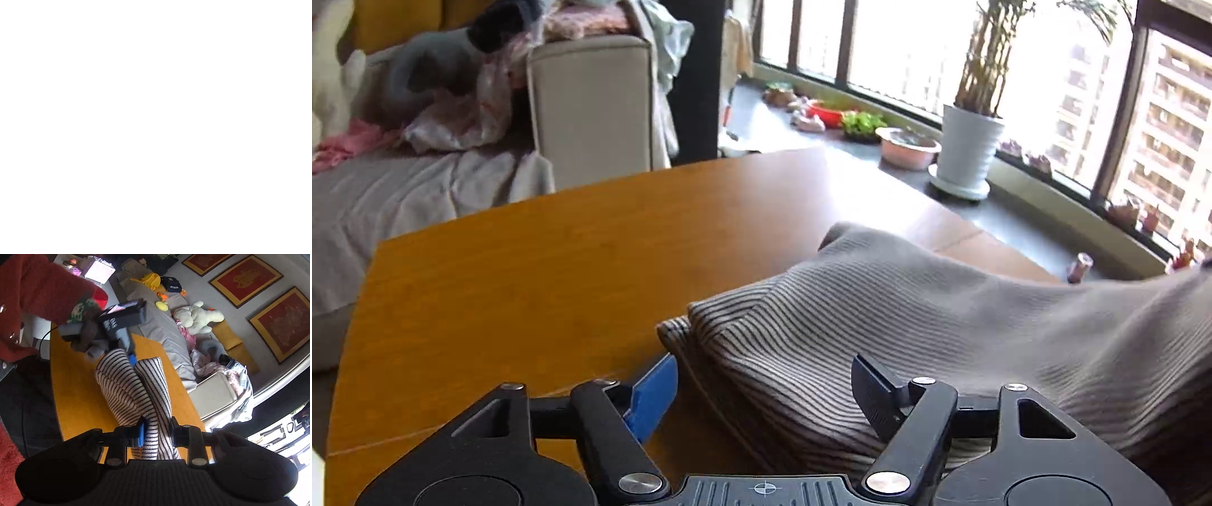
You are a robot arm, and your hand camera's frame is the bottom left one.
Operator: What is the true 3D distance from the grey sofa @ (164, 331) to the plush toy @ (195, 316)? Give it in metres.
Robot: About 0.61 m apart.
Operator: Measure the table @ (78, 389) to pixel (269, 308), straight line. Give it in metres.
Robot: My estimate is 2.09 m.
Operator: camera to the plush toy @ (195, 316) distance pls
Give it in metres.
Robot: Looks like 1.52 m.
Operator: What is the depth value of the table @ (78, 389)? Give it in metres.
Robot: 0.27 m.
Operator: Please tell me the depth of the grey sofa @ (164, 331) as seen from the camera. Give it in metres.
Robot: Approximately 1.20 m.
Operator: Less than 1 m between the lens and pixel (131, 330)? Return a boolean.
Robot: False
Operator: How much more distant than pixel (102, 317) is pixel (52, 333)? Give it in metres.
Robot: Around 0.08 m deeper.
